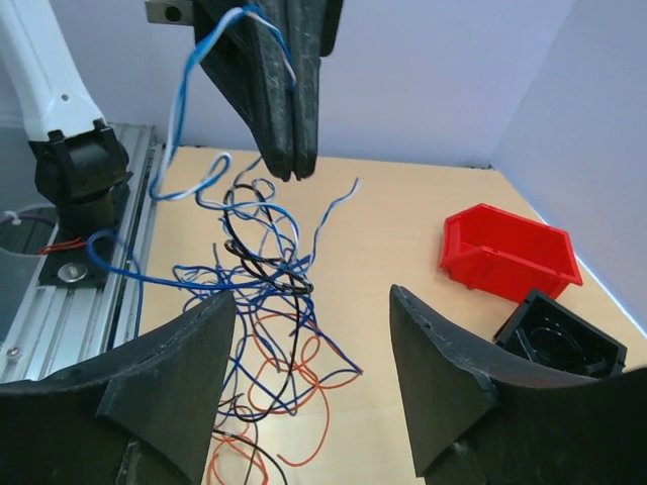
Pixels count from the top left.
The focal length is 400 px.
Estimate the distance between the camera and the point at <618, 22>. Give it in cm. No need to be exact. That's 65 centimeters.
Checking: how far is the point at <209, 320> from my camera right now in cm? No need to be exact. I'd say 11 centimeters.
Is the point at <36, 323> farther from the camera than the point at <43, 239>, or is it the other way around? The point at <43, 239> lies farther out.
Figure out whether the point at <567, 327> or the point at <422, 126> is nearer the camera. The point at <567, 327>, I think.
Is the gap between the camera and the point at <489, 228> smaller than 40 centimeters? Reply YES or NO. NO
